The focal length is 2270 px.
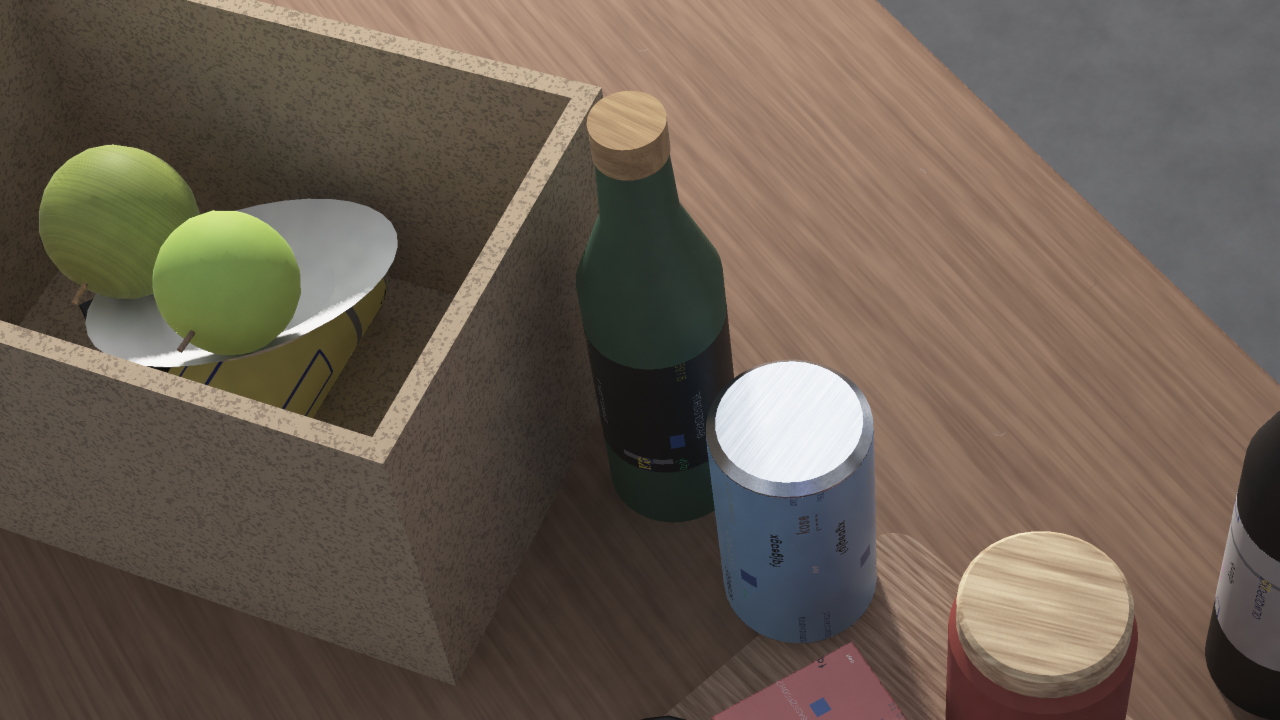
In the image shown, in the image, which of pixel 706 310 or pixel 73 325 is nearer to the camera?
pixel 706 310

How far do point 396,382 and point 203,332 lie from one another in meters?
0.174

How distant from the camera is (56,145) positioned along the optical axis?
1101 mm

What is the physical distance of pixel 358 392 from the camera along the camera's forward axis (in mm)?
1069

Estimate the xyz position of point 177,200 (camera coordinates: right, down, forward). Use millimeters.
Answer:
(-199, -69, 976)

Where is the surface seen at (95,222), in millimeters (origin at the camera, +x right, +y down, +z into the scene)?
(-230, -58, 959)

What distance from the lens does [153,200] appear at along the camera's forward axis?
0.966 metres

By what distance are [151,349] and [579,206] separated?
19.2 cm

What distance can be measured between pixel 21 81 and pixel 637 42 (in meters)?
0.319

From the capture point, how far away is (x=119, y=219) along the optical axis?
960mm

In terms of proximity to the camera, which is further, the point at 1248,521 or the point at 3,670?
the point at 3,670

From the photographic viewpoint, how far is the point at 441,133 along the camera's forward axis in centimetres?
99.7

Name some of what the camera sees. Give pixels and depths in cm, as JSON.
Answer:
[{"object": "bottle", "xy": [651, 315], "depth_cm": 89.7}]

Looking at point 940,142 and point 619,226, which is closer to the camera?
point 619,226

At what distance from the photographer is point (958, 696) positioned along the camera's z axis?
84.4cm

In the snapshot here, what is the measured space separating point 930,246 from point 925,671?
23.2 cm

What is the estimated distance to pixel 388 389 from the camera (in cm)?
106.8

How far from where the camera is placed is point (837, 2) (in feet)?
3.928
